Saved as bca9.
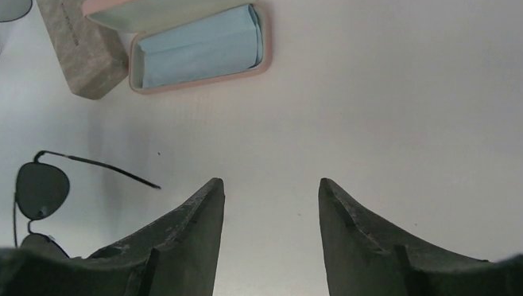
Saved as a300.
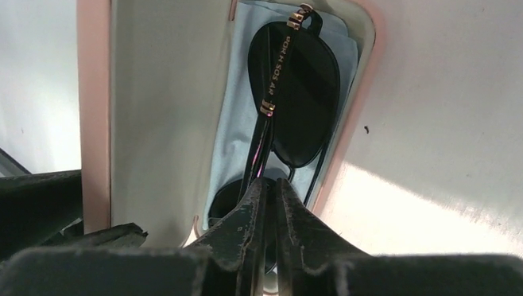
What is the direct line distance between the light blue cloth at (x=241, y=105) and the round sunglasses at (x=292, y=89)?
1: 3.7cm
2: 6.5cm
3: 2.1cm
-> 1
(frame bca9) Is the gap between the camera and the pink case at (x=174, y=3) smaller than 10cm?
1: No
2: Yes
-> 1
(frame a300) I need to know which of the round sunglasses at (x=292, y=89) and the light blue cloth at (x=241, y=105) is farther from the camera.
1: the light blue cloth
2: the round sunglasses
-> 1
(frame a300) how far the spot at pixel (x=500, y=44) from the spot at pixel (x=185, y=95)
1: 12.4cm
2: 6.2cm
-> 1
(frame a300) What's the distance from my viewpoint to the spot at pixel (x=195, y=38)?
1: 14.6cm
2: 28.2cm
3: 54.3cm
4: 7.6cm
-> 1
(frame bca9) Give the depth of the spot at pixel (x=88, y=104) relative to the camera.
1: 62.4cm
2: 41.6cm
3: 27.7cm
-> 2
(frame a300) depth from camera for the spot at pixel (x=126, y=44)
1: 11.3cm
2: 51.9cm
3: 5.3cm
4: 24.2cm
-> 1
